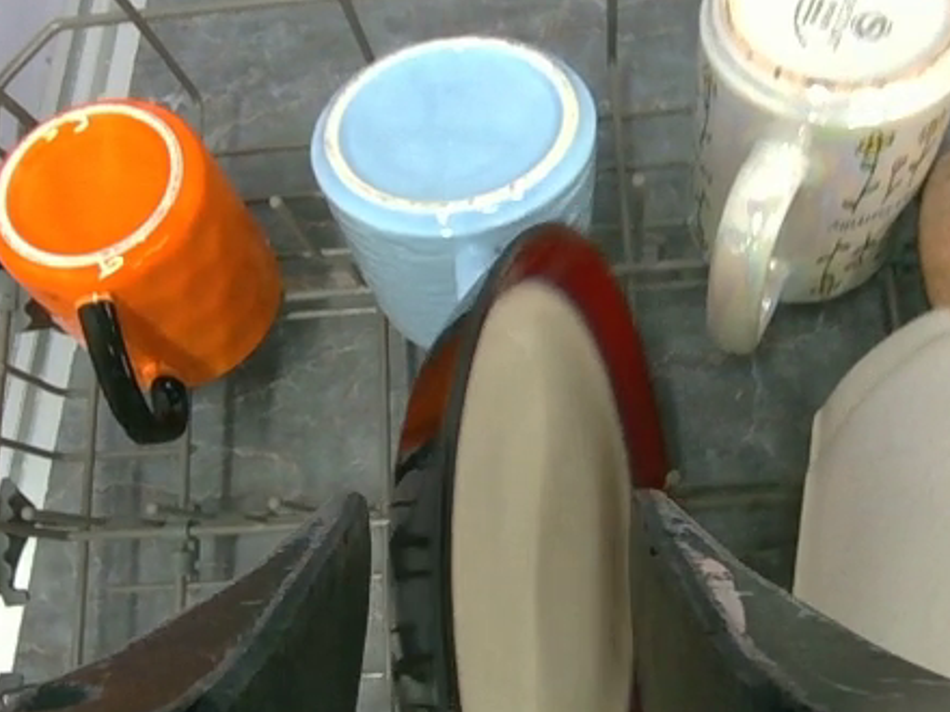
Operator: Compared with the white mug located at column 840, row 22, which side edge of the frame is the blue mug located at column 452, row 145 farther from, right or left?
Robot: right
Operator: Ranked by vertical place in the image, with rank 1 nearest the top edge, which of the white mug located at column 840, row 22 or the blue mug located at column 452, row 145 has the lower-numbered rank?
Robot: the white mug
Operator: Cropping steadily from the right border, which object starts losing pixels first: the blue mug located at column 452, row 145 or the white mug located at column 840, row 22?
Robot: the white mug
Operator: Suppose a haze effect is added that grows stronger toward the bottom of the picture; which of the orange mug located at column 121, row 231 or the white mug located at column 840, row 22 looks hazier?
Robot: the orange mug
